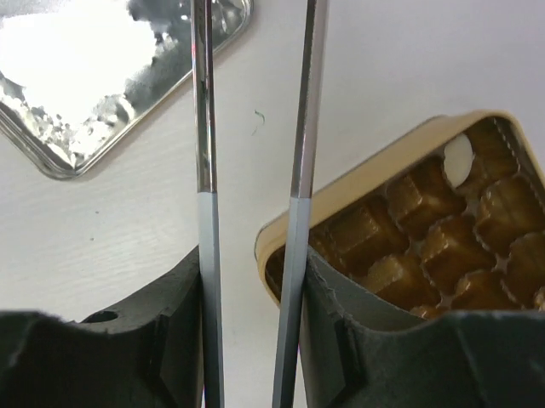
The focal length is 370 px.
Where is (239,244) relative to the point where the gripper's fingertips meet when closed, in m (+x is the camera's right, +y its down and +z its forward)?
(-0.017, 0.013, 0.127)

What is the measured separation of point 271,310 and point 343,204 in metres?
0.117

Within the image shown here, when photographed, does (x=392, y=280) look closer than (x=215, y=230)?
No

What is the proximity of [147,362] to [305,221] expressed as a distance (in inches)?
2.42

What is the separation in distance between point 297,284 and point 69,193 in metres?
0.216

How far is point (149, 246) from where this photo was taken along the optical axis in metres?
0.269

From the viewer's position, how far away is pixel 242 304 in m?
0.284

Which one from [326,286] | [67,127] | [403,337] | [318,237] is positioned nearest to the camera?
[403,337]

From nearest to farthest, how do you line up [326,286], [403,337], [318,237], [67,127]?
[403,337]
[326,286]
[318,237]
[67,127]

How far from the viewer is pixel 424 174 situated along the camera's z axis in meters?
0.230

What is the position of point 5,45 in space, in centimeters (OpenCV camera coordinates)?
(-17.6, -10.5, 23.4)

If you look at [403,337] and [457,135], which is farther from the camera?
[457,135]

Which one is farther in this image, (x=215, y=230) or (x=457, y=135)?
(x=457, y=135)

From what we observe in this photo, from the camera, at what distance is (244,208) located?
27.2 centimetres

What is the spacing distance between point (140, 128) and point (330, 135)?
13.5cm

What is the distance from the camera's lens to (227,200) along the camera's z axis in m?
0.270

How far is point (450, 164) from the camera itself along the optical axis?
0.247m

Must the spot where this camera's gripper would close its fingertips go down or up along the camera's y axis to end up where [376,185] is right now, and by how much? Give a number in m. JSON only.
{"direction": "up", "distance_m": 0.028}

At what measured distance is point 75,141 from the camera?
24.9 cm

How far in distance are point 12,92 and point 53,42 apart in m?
0.044

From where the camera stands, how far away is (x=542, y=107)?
28.2 centimetres

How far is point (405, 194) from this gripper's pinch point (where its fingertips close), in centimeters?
12.2

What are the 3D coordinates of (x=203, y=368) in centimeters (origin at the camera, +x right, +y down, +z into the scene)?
(-2.0, 4.9, 10.7)

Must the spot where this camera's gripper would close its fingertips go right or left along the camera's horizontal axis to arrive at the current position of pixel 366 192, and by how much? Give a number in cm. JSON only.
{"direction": "right", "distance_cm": 6.3}

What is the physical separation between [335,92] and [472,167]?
10.7 cm

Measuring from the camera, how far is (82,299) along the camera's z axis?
10.66 inches

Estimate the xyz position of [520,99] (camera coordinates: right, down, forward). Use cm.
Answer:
(18.4, -7.8, 27.9)
